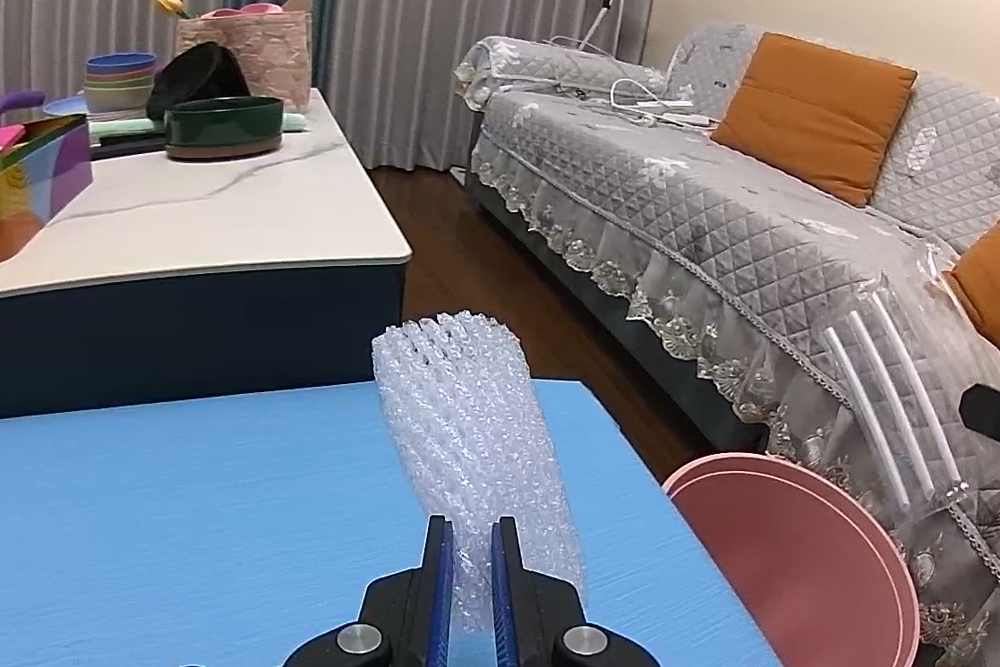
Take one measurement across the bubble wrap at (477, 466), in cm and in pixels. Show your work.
Actual size ~ 3.9 cm
Endpoints: (414, 488), (550, 442)
Size in pixels = sqrt((550 - 414)**2 + (488 - 442)**2) = 144 px
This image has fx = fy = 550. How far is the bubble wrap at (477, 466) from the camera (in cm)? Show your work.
Distance from the camera = focal length * actual size / size in pixels = 550 * 3.9 / 144 = 14.9 cm
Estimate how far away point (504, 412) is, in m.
0.150
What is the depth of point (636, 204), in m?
0.897
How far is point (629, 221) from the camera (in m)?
0.920
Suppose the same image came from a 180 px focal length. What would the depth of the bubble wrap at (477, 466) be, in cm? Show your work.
Distance from the camera = focal length * actual size / size in pixels = 180 * 3.9 / 144 = 4.9 cm
